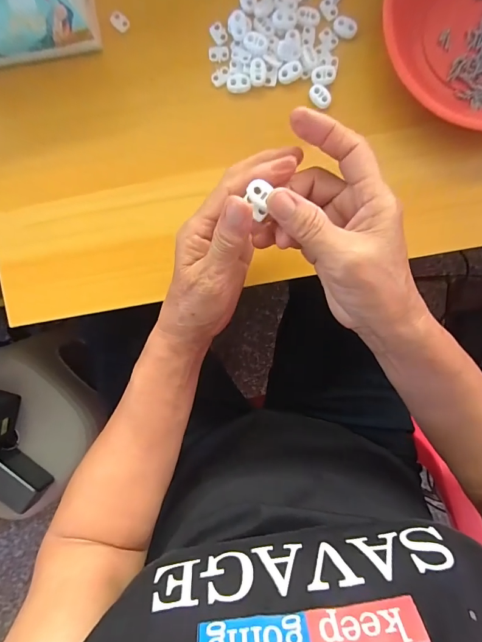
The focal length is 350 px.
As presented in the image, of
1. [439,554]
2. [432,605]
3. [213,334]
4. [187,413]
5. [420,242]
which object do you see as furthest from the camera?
[420,242]

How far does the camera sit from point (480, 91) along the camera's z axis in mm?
329

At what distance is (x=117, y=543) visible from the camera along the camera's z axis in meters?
0.291

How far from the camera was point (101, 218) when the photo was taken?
332 millimetres

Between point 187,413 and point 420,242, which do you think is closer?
point 187,413

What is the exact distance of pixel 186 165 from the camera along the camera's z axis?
33.8cm

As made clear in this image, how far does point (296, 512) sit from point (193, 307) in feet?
0.581

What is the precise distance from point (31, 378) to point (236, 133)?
0.529 meters

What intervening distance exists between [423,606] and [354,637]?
0.038 meters

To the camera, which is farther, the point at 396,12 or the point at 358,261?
the point at 396,12

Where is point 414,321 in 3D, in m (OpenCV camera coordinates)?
(0.116, 0.000, 0.234)

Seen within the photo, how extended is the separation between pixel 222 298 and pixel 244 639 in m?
0.195

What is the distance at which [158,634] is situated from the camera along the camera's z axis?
17.3 cm

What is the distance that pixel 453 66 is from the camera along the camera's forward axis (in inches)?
12.99

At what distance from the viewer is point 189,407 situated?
32.2 cm

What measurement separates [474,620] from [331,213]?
0.239m

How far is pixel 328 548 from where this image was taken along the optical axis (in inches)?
8.10

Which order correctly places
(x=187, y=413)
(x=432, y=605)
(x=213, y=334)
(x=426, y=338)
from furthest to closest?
(x=187, y=413)
(x=213, y=334)
(x=426, y=338)
(x=432, y=605)

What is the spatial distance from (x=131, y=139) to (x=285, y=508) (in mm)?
355

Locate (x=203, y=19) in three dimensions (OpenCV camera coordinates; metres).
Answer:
(-0.035, -0.279, 0.332)

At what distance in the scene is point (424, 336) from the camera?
23.7 cm

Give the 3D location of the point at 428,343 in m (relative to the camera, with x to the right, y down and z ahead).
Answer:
(0.128, 0.015, 0.238)

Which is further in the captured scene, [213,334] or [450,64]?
[450,64]
